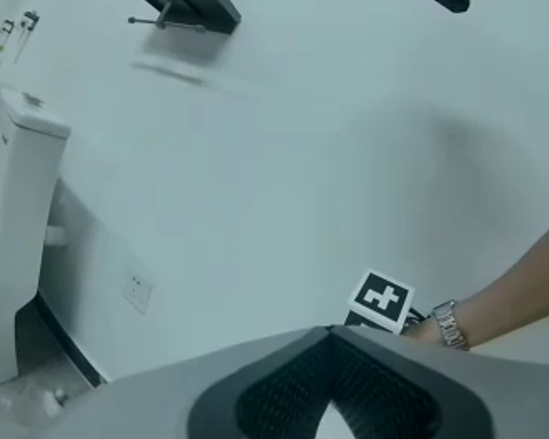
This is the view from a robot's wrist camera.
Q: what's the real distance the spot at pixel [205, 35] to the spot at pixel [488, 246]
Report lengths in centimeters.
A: 71.1 cm
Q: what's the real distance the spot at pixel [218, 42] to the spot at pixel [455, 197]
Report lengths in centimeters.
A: 56.6 cm
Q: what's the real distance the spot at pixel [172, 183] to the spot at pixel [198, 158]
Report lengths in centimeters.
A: 8.1 cm
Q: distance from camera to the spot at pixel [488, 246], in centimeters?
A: 30.4 cm
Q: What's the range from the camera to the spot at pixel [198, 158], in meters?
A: 0.494 m
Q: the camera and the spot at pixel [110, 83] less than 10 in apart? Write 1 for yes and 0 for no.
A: 0
